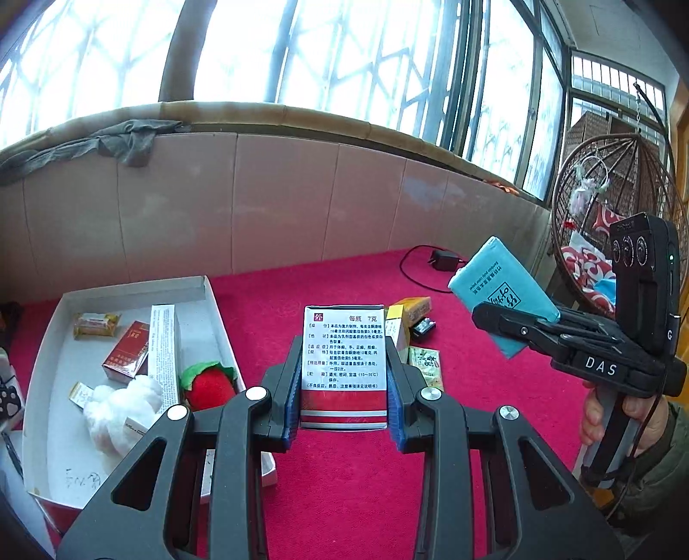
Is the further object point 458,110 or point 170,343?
point 458,110

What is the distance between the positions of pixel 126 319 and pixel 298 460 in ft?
0.995

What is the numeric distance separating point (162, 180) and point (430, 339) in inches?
19.17

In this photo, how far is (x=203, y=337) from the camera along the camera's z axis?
1.009ft

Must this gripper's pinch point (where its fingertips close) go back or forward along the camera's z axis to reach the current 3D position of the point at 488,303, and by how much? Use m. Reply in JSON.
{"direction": "forward", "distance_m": 0.027}

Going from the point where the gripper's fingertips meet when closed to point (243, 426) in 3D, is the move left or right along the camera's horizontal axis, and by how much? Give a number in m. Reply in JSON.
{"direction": "left", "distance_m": 0.027}

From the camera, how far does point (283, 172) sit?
432mm

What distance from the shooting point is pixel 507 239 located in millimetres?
1244

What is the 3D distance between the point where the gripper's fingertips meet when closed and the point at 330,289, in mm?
346

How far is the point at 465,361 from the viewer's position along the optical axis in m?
0.359

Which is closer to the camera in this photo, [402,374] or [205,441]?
[205,441]

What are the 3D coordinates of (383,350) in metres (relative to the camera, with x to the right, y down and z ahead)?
(0.016, 0.025, 0.098)

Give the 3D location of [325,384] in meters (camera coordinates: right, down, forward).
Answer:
(-0.006, 0.037, 0.092)

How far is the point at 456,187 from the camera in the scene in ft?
2.433

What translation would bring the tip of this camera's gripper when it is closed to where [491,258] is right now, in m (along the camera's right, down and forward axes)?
(0.101, -0.051, 0.026)

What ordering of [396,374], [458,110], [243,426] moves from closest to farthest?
[243,426] → [396,374] → [458,110]

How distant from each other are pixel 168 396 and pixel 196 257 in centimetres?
29.5

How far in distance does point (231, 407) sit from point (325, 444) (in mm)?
195

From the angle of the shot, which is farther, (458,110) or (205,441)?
(458,110)

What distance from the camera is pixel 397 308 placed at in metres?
0.354

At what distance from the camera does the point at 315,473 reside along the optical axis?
0.194m

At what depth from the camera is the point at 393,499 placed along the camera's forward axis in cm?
17.7

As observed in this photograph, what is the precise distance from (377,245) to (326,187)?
22.0 cm

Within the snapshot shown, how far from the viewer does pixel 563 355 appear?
100mm

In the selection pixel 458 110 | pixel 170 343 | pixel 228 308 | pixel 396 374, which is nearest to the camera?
pixel 396 374

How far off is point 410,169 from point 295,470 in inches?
25.23

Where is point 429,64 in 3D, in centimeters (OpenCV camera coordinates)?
(33.3, -82.2, 70.6)
